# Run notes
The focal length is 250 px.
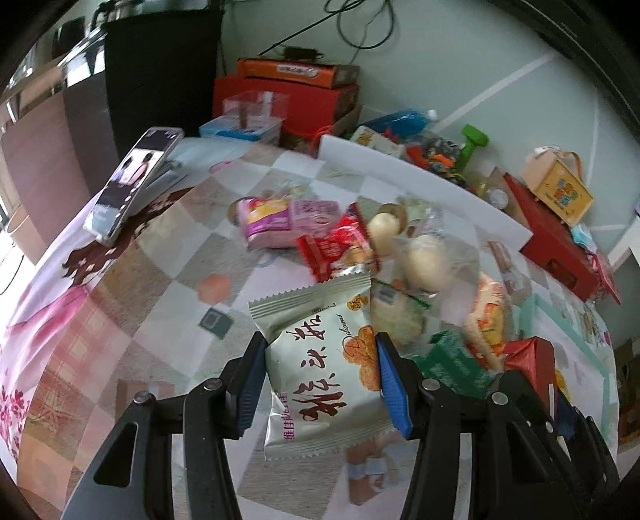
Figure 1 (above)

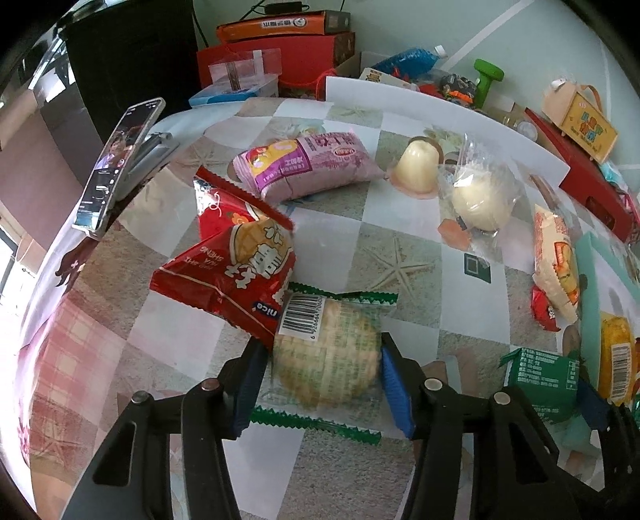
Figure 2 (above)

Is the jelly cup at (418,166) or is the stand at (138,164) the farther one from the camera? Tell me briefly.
The more distant is the stand.

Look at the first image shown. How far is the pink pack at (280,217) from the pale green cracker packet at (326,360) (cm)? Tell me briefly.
About 14.4 centimeters.

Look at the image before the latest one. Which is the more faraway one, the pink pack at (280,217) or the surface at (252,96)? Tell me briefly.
The surface at (252,96), it's more distant.

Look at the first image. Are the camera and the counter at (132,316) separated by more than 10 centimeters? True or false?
True

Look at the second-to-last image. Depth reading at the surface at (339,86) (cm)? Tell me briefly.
40.9 centimeters from the camera.

